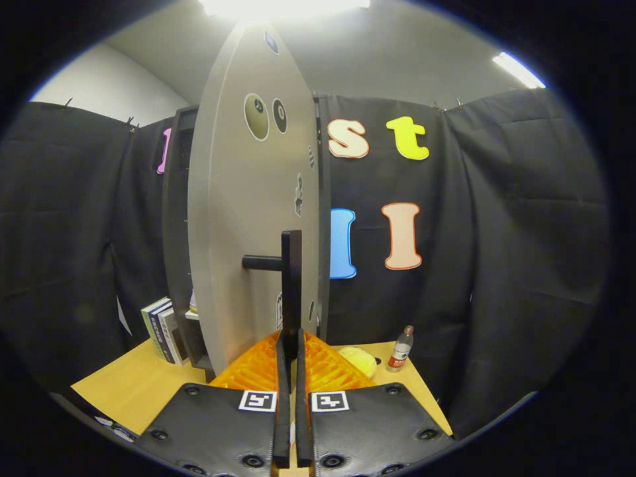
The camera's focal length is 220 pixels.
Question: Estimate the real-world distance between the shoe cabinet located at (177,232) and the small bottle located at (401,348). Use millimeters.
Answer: About 792mm, straight-line.

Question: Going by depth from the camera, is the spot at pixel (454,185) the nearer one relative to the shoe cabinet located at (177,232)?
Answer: No

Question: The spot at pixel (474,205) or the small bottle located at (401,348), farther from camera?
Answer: The spot at pixel (474,205), by depth.

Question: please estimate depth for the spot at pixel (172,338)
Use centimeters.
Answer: Estimated at 53.6cm.

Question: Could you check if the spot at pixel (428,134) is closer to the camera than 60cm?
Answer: No

